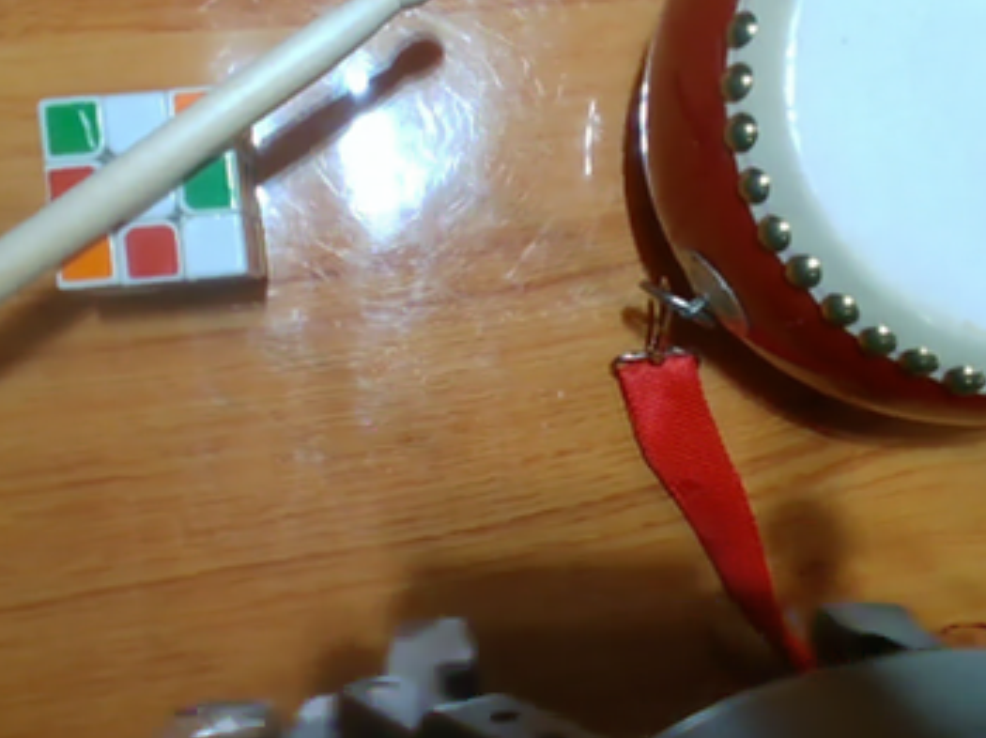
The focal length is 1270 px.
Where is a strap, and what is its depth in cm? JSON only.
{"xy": [660, 381], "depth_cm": 41.6}
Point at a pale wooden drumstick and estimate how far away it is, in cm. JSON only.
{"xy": [190, 142], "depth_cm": 35.7}
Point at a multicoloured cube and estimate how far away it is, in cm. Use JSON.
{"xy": [190, 243], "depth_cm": 36.9}
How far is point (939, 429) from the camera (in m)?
0.43
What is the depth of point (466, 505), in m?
0.43
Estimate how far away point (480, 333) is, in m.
0.43
